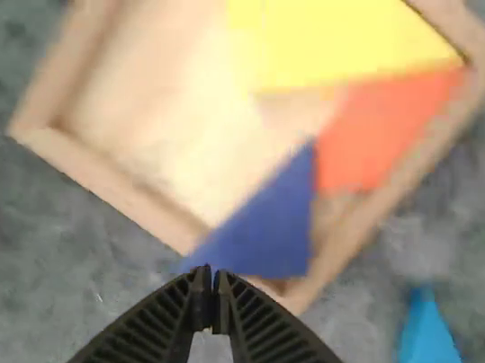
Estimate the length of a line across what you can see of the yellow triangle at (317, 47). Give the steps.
Physical size ≈ 7.1 cm
Opposite edges: (235, 47), (452, 47)
Apparent size = 452 - 235 = 217 px
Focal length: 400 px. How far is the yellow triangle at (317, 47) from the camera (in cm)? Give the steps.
Distance from the camera = focal length × physical size / apparent size = 400 × 7.1 / 217 = 13.1 cm
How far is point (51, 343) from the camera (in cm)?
17.0
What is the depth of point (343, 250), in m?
0.152
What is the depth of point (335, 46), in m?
0.132
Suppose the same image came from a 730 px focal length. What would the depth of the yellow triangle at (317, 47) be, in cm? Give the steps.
Distance from the camera = focal length × physical size / apparent size = 730 × 7.1 / 217 = 23.9 cm
